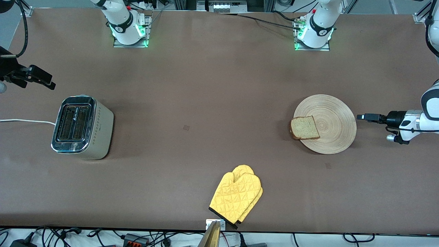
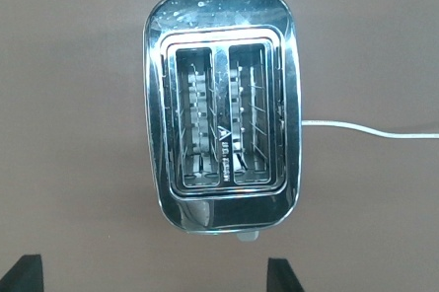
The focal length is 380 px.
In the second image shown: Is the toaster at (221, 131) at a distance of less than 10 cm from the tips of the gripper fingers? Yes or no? no
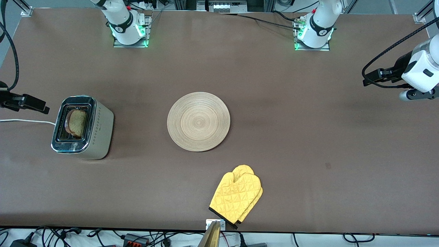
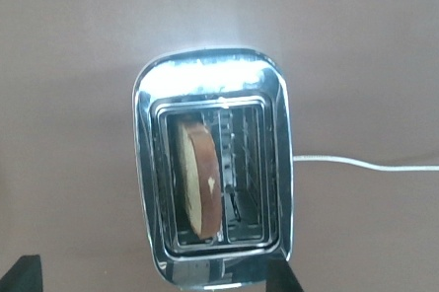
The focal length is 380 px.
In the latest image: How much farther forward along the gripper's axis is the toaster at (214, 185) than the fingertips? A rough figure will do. approx. 17 cm
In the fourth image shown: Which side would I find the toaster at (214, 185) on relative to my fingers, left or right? right
